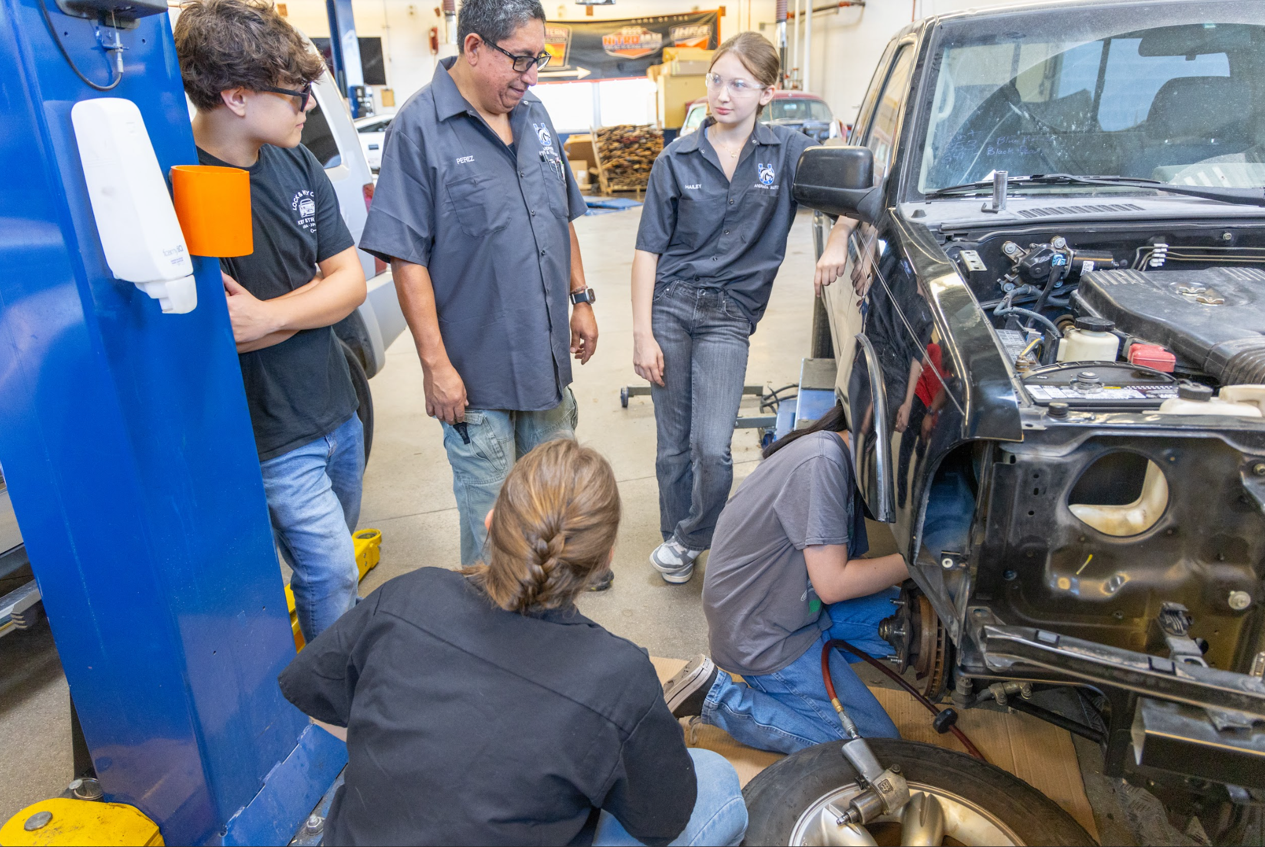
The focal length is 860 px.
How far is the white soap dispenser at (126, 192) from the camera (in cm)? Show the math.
Edge pixels: (97, 98), (165, 313)
Actual size ≈ 35.9 cm
Size in pixels = √((165 − 97)² + (313 − 98)²) = 225 px
Depth = focal length × actual size ÷ size in pixels = 860 × 35.9 ÷ 225 = 137.2 cm
